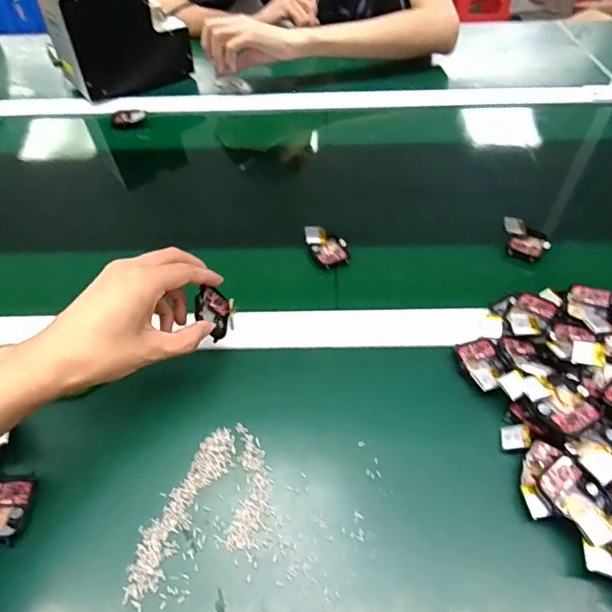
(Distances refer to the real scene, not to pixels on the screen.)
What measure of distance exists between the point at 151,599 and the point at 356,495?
0.492 ft

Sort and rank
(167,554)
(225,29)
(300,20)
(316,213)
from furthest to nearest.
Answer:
(316,213) → (300,20) → (225,29) → (167,554)

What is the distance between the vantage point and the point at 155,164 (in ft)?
2.749

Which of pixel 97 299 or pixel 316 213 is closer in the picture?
pixel 97 299

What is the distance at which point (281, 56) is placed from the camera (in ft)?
2.359

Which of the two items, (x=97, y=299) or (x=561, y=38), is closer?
(x=97, y=299)

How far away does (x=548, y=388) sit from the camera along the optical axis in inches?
14.06

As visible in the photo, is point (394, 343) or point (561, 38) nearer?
point (394, 343)

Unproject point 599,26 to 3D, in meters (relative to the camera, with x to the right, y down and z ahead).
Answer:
(0.559, -0.532, 0.897)

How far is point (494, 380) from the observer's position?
37.8 cm

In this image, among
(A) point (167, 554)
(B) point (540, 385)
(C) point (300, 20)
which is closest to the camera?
(A) point (167, 554)

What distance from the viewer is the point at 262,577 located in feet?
1.013

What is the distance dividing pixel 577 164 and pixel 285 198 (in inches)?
24.30

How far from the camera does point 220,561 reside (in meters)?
0.315

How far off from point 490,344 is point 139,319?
0.952ft

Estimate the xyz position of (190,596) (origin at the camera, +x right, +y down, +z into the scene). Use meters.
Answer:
(-0.074, 0.186, 0.302)

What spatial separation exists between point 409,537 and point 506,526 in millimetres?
67

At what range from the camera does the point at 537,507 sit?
12.67 inches

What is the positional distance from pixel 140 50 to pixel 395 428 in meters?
0.685

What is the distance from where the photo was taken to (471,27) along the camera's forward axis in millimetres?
1013

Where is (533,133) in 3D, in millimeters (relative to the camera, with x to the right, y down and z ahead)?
(464, -352, 964)

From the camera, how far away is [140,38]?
2.344 ft

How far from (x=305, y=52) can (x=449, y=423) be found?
1.984 ft
